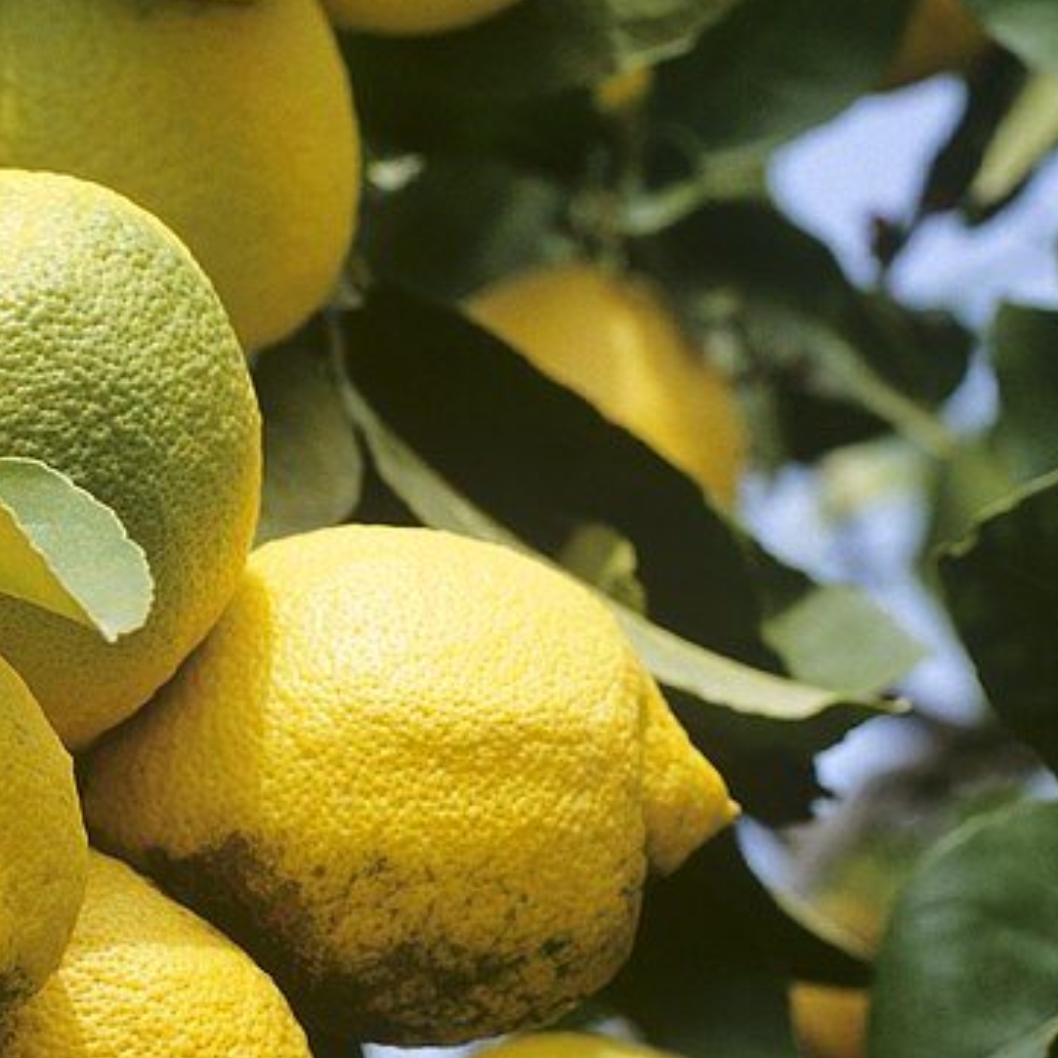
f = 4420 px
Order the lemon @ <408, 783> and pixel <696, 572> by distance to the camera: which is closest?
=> lemon @ <408, 783>
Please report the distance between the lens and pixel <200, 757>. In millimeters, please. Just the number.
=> 595
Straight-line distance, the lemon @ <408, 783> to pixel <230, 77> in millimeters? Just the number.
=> 122
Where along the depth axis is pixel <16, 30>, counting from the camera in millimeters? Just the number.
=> 656
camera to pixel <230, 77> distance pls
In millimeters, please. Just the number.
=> 652
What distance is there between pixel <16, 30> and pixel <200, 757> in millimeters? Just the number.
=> 123
